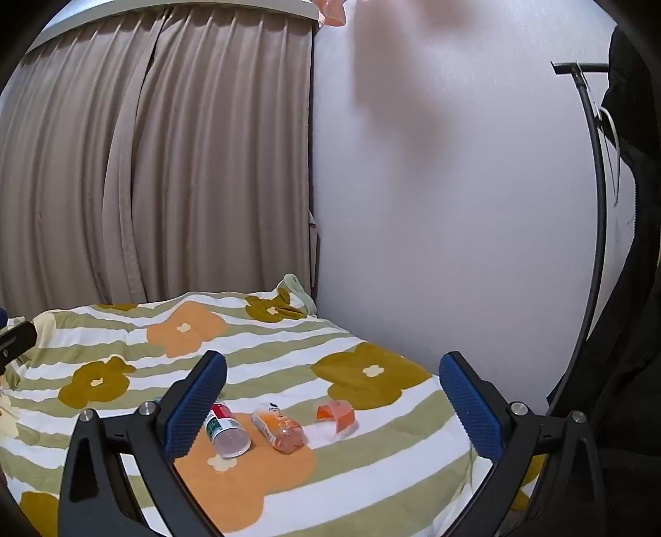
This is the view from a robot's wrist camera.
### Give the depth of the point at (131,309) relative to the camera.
It's 77.6 cm away.

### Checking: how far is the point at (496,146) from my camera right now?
Looks like 48.0 cm.

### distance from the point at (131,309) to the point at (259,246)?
About 70.4 cm, straight-line.

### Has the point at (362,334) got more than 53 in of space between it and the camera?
no

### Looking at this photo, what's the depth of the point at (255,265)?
Approximately 125.8 cm.

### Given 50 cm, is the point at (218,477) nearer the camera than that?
yes

